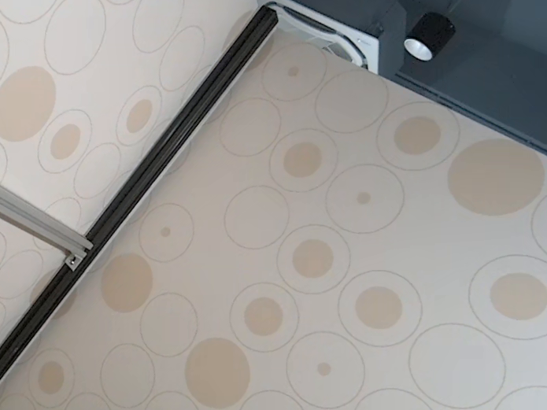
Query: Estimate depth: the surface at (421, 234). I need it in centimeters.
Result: 86.8
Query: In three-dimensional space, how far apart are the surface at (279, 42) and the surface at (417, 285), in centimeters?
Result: 44.4
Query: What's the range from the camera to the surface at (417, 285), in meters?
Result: 0.848
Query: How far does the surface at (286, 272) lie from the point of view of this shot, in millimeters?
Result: 882
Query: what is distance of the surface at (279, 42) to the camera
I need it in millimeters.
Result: 1011
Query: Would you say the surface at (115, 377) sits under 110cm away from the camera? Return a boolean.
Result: True
